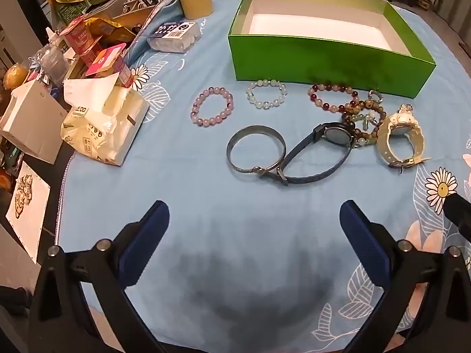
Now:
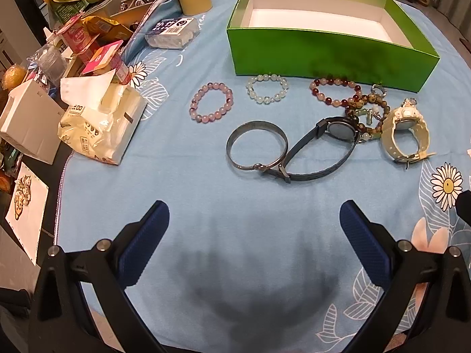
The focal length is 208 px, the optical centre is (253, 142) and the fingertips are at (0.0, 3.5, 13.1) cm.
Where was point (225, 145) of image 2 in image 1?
[225, 148]
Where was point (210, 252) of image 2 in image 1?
[209, 253]
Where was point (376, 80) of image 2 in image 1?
[373, 86]
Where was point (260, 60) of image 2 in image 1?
[260, 66]
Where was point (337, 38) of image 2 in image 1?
[334, 46]
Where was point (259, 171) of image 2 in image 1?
[258, 174]
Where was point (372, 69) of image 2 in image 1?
[369, 75]
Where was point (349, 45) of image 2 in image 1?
[346, 52]
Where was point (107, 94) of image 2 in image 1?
[111, 97]
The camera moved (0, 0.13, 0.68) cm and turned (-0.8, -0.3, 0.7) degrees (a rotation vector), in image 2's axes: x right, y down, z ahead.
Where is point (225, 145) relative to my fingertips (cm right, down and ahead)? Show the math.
In image 1: (225, 148)
Lens distortion: small
Corrected for the turn = (225, 148) rotated by (0.8, 0.3, -0.7) degrees = (226, 145)
Parallax in x = 226 - 225 = 1 px, too small to triangulate
Depth by eye ≈ 21.5 cm
Right of the camera = (x - centre x) · depth / focal length = (225 - 253) · 21.5 / 208 = -2.9 cm
Down from the camera = (y - centre y) · depth / focal length = (145 - 142) · 21.5 / 208 = 0.3 cm
From the fingertips = (right, down, depth) - fingertips = (-2.9, 0.3, 21.5) - (0.0, 3.5, 13.1) = (-2.9, -3.2, 8.4) cm
Between the fingers? no
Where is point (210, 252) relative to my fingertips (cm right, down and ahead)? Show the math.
In image 1: (209, 253)
Lens distortion: too large to triangulate
Depth by eye ≈ 16.4 cm
Right of the camera ≈ -3.8 cm
Down from the camera ≈ 9.8 cm
From the fingertips = (right, down, depth) - fingertips = (-3.8, 9.8, 16.4) - (0.0, 3.5, 13.1) = (-3.8, 6.3, 3.3) cm
Between the fingers? no
